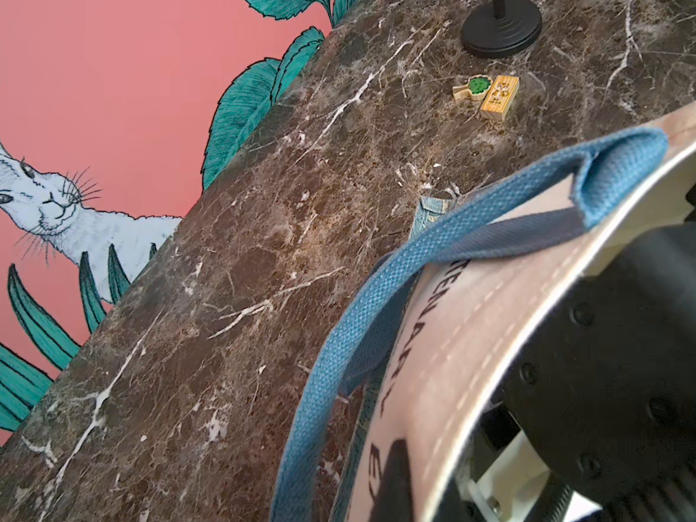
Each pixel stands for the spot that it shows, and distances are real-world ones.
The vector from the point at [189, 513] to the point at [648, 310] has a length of 44.0 centimetres.
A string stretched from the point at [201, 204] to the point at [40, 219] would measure 17.6 centimetres.
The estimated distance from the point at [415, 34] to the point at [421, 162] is 26.6 centimetres.
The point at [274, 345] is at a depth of 45.4 centimetres.
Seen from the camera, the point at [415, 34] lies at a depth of 62.0 centimetres.
